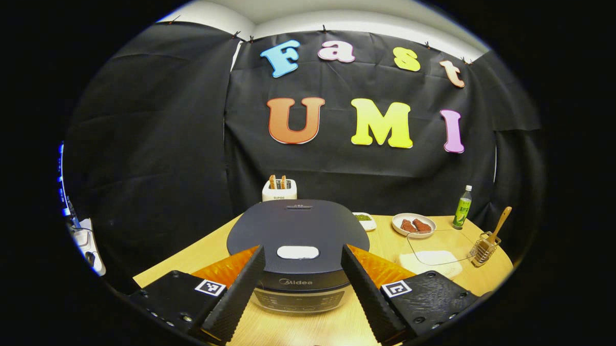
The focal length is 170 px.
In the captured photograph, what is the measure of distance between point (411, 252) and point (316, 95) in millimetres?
873

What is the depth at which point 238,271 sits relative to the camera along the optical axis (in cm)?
8.6

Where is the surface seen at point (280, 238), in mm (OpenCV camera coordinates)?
(-36, 97, 195)

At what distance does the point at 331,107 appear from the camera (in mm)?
759

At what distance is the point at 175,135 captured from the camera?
0.57 meters

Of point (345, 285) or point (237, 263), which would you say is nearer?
point (237, 263)

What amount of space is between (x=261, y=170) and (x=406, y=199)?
78.8cm

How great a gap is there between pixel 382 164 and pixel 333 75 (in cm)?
59.9

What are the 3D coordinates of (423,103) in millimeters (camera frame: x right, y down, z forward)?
(622, -435, 645)

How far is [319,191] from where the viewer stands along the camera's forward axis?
0.81m

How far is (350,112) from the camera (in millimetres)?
747

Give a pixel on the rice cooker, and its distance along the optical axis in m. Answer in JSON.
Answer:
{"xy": [297, 238], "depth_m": 0.196}

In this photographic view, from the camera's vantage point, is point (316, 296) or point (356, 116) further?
point (356, 116)

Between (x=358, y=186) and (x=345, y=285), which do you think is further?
(x=358, y=186)

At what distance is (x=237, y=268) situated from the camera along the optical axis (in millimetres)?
90

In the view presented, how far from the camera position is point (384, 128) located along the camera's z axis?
724 millimetres

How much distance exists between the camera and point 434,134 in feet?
2.14

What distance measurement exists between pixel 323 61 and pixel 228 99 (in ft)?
1.97
